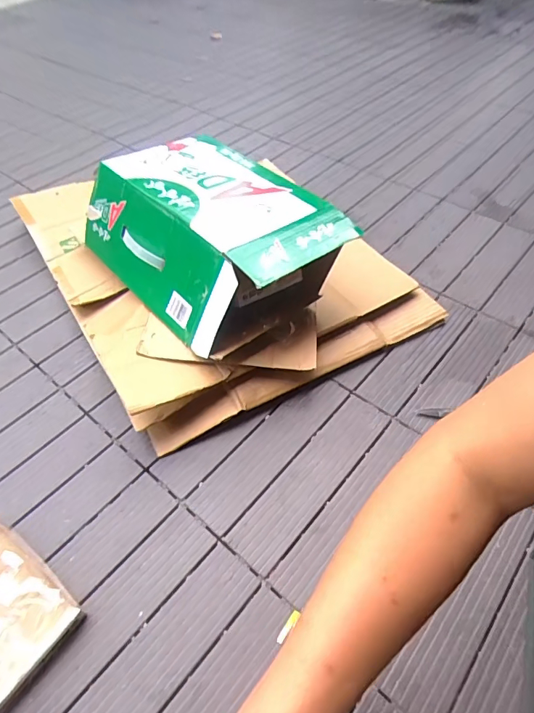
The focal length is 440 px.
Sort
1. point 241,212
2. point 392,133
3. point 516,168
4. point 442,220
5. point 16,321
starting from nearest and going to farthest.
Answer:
point 241,212
point 16,321
point 442,220
point 516,168
point 392,133

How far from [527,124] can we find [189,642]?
1513 mm

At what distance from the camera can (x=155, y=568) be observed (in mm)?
532

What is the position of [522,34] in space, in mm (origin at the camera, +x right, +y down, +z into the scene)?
(999, -1257, 1729)

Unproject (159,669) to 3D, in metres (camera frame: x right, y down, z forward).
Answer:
(-0.114, 0.332, 0.470)

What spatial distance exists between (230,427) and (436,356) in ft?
1.170

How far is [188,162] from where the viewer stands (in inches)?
30.15

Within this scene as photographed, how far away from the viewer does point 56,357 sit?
75.0 centimetres

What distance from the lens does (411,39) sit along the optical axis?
189.5 centimetres

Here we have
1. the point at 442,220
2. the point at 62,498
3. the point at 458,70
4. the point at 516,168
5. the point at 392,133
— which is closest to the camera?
the point at 62,498

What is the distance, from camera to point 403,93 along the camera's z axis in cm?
148.6

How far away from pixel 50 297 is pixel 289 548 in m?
0.637

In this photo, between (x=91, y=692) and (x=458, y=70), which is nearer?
(x=91, y=692)

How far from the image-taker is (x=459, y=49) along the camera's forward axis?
5.450ft

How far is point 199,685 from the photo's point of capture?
18.01 inches

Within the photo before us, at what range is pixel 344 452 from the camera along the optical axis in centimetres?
62.2

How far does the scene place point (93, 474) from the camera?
24.17 inches

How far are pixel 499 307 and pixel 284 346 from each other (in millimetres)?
423

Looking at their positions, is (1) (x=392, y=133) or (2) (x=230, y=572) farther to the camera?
(1) (x=392, y=133)

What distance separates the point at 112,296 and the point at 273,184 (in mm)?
339

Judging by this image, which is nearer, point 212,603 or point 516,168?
point 212,603

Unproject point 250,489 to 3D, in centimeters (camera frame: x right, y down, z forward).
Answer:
(-2.2, 17.6, 58.7)

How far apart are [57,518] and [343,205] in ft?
3.019
